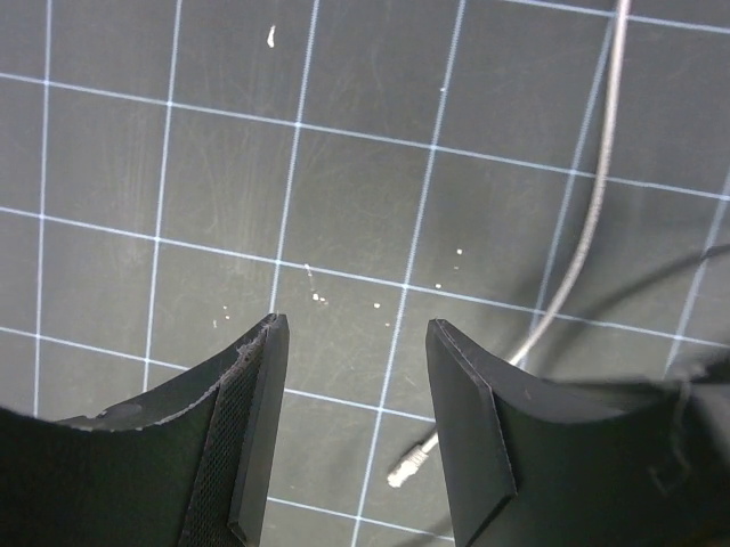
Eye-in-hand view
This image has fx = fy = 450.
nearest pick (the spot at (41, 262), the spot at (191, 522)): The spot at (191, 522)
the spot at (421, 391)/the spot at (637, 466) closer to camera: The spot at (637, 466)
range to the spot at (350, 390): 0.377 m
